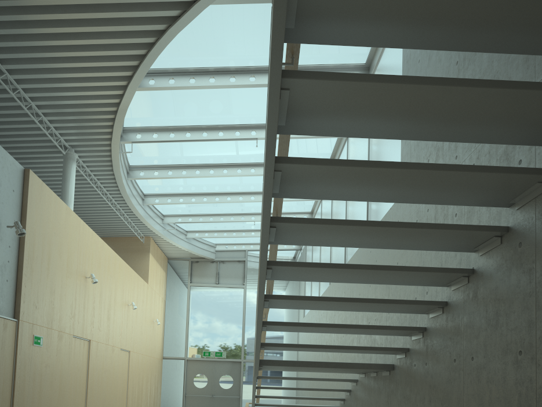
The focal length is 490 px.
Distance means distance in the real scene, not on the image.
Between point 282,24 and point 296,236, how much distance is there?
5.10 ft

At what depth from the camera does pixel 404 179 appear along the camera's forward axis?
2.93 meters

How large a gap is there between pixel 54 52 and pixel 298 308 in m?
4.60

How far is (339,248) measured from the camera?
9.79 metres

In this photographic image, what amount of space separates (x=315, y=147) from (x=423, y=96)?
8329mm

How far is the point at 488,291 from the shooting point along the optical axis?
132 inches

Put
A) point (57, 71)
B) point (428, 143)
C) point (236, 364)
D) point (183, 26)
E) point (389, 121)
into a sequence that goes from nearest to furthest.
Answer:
point (389, 121)
point (428, 143)
point (183, 26)
point (57, 71)
point (236, 364)

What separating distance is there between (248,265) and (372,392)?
465 inches

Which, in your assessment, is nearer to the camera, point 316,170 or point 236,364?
point 316,170

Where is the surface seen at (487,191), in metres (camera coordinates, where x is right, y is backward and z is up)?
(1.27, -3.06, 0.06)

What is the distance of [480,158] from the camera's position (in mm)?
3819

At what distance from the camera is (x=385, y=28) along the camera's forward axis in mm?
2346

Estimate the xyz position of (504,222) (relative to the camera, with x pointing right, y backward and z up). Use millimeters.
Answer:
(1503, -3307, -126)

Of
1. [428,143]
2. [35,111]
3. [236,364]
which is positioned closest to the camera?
[428,143]

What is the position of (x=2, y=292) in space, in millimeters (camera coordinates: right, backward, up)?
(-3388, -6100, -1070)

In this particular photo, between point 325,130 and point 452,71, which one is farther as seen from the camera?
point 452,71

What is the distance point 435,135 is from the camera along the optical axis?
2805 mm

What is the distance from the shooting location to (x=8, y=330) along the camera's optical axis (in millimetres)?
6069

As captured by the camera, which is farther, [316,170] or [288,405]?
[288,405]

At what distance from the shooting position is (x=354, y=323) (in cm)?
757

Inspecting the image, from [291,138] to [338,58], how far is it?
6.79 ft

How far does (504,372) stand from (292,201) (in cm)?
1025

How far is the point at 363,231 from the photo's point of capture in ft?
10.9
